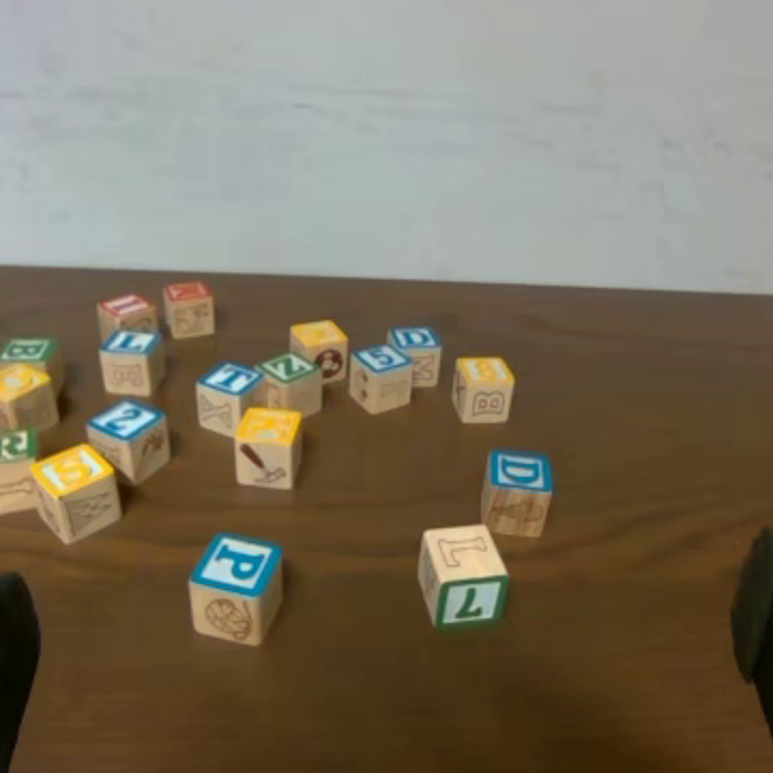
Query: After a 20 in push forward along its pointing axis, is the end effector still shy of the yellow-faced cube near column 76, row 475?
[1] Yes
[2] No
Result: [2]
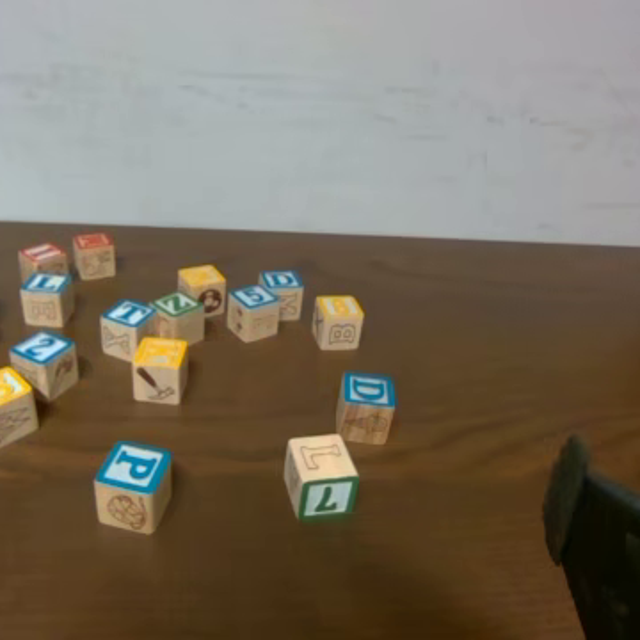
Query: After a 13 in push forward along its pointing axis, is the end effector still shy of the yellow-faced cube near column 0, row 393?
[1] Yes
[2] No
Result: [2]
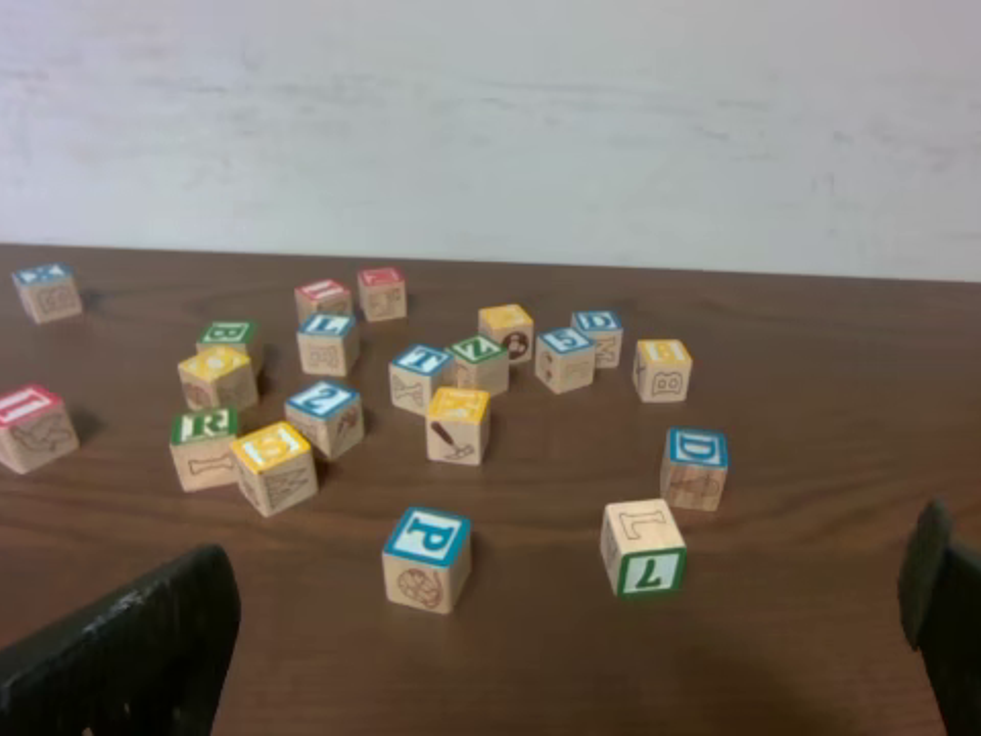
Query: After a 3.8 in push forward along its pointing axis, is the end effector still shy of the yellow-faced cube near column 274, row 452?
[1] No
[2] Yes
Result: [2]
